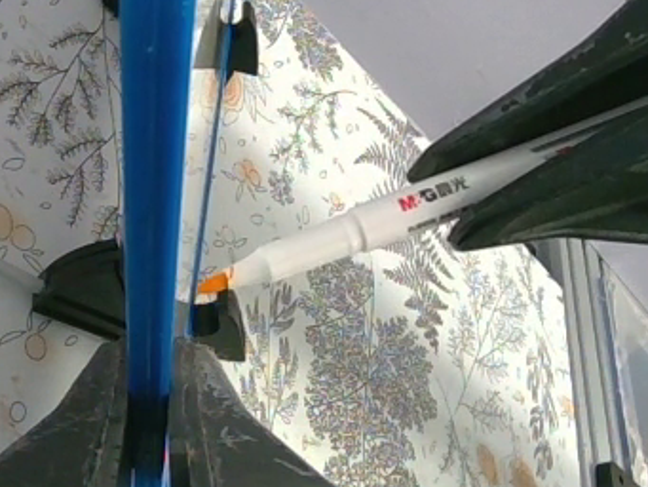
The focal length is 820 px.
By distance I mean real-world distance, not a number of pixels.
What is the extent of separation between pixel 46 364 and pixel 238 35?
0.654 ft

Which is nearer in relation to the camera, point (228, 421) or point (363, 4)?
point (228, 421)

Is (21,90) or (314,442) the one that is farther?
(314,442)

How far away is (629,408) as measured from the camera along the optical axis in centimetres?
64.6

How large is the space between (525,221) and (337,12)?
0.394 metres

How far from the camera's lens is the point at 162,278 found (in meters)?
0.088

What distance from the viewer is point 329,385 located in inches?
14.31

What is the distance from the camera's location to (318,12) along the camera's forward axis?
0.544 m

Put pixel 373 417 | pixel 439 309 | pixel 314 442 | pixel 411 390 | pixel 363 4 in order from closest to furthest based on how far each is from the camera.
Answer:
pixel 314 442
pixel 373 417
pixel 411 390
pixel 439 309
pixel 363 4

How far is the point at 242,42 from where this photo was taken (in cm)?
38.5

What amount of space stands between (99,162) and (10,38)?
2.15 inches

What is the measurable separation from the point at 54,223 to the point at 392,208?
0.141 meters

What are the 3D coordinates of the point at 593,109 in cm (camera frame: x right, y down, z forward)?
(5.5, -2.8, 18.5)

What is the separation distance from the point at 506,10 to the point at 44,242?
38.6 cm

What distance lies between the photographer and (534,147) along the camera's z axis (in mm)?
184

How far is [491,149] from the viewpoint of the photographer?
0.182 metres

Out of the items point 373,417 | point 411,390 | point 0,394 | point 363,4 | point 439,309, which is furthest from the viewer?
point 363,4

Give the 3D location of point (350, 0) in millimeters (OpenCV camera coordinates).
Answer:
(14, -156, 540)

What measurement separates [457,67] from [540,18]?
0.059 metres

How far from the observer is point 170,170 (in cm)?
7.8

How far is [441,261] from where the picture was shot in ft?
1.630

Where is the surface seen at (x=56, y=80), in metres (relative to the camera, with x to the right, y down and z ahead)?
(-0.099, -0.061, 0.292)

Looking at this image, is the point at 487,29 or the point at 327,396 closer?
the point at 327,396
